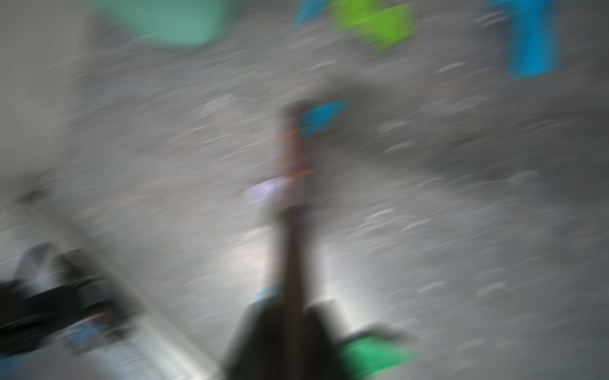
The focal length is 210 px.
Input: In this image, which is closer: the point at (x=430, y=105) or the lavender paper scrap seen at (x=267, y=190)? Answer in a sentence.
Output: Of the point at (x=430, y=105) and the lavender paper scrap seen at (x=267, y=190), nearest the camera position is the point at (x=430, y=105).
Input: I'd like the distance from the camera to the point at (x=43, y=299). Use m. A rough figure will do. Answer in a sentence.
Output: As far as I can tell, the point at (x=43, y=299) is 0.32 metres from the camera.
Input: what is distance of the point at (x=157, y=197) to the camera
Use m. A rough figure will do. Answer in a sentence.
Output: The camera is separated from the point at (x=157, y=197) by 0.35 metres.
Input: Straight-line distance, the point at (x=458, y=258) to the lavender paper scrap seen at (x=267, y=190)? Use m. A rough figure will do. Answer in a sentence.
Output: The vector from the point at (x=458, y=258) to the lavender paper scrap seen at (x=267, y=190) has a length of 0.22 metres.
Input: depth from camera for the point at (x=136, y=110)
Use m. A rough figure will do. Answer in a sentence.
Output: The camera is separated from the point at (x=136, y=110) by 0.37 metres.
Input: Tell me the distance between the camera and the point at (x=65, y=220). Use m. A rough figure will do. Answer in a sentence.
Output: The range from the camera to the point at (x=65, y=220) is 0.43 metres.
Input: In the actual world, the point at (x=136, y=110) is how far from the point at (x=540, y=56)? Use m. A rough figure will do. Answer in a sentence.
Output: The point at (x=136, y=110) and the point at (x=540, y=56) are 0.52 metres apart.
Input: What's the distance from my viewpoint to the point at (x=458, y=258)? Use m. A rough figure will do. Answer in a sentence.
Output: As far as I can tell, the point at (x=458, y=258) is 0.22 metres from the camera.
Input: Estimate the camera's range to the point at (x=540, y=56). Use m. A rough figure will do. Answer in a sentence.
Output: The z-distance from the camera to the point at (x=540, y=56) is 0.19 metres.
